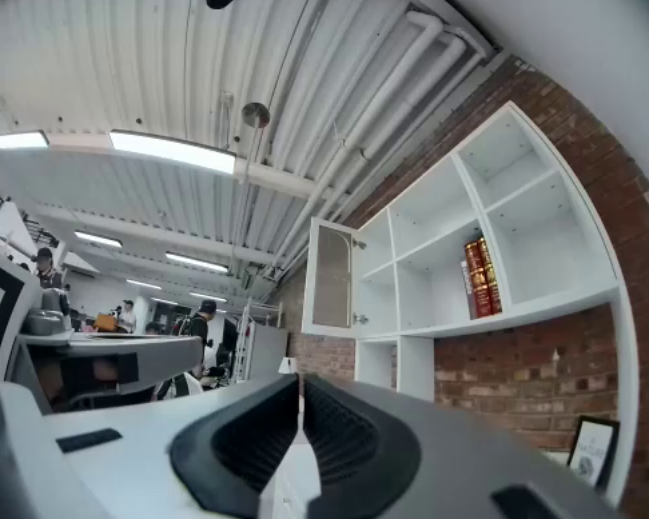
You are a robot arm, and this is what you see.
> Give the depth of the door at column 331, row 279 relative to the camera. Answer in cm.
around 103.3 cm
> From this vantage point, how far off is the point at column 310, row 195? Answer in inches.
around 81.7 in
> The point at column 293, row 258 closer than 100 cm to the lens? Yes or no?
no
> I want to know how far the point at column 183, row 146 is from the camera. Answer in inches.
around 50.2 in
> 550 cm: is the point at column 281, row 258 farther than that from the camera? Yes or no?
no
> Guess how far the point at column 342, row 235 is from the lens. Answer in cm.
around 118.2 cm
